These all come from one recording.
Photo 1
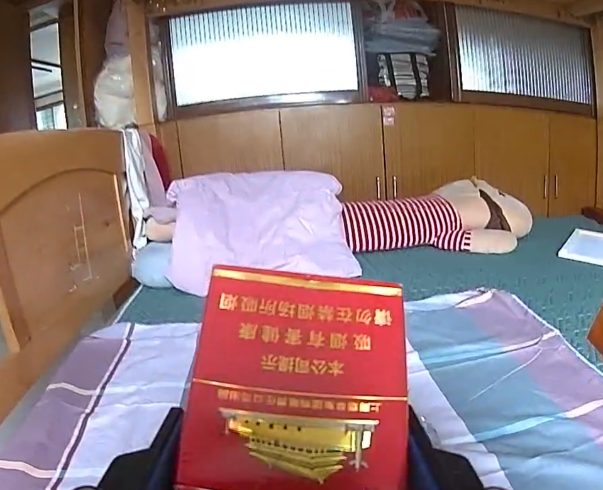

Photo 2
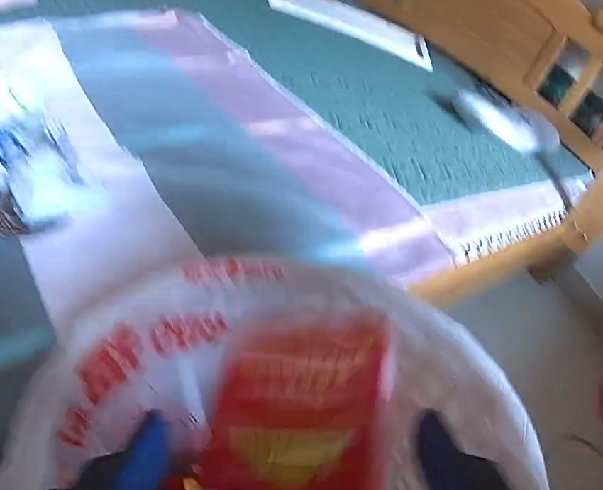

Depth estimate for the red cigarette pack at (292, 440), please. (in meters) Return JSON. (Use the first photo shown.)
{"estimate_m": 0.09}
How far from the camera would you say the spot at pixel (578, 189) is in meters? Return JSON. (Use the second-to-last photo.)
{"estimate_m": 1.71}
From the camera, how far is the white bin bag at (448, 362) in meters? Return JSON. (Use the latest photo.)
{"estimate_m": 0.25}
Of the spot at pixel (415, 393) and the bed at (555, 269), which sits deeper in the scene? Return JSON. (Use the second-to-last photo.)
{"estimate": "bed at (555, 269)"}
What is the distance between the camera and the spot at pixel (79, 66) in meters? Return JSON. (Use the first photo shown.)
{"estimate_m": 1.50}
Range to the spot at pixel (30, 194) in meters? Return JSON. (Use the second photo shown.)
{"estimate_m": 0.30}
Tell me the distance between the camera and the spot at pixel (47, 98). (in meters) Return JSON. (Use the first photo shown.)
{"estimate_m": 2.83}
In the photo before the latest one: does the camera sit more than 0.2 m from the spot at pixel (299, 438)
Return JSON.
{"estimate": false}
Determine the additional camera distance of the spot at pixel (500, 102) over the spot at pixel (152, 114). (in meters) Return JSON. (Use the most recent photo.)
{"estimate_m": 0.75}
